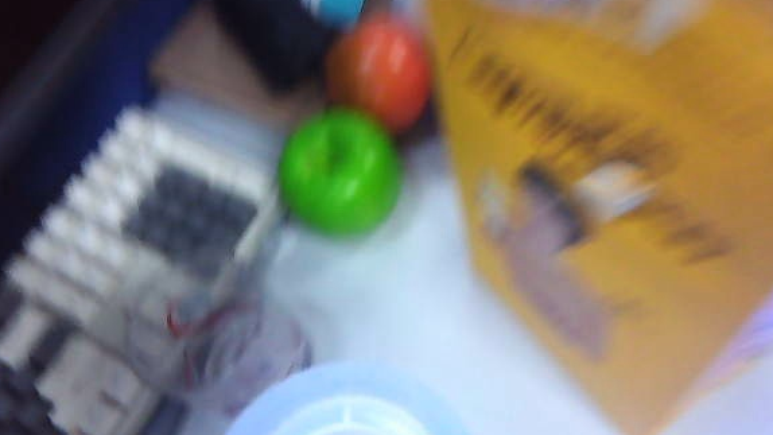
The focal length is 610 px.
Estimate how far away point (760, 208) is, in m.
0.130
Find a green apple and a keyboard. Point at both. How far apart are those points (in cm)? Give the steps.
Green apple: pixel (341, 175), depth ≈ 37.8 cm
Keyboard: pixel (61, 404), depth ≈ 37.0 cm
Difference in the image plane ≈ 21.8 cm
Depth difference = 37.8 - 37.0 = 0.8 cm
Distance = √(difference in the image plane² + depth difference²) = √(21.8² + 0.8²) = 21.8 cm
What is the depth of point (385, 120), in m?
0.416
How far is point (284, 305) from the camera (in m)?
0.418
